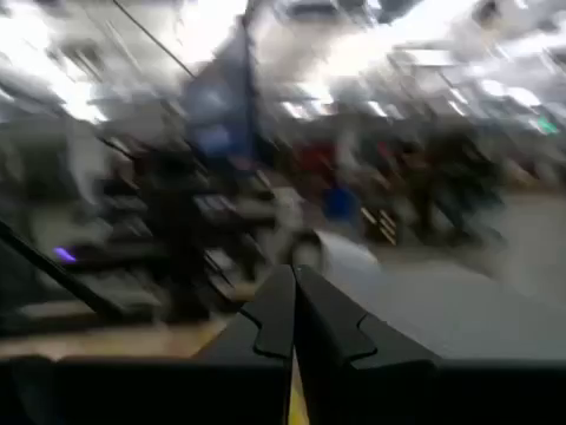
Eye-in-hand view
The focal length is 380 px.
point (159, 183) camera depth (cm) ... 53.7
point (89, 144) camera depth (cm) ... 430.6
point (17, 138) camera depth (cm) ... 417.2
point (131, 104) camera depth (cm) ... 426.6
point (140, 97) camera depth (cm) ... 426.0
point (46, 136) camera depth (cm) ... 422.2
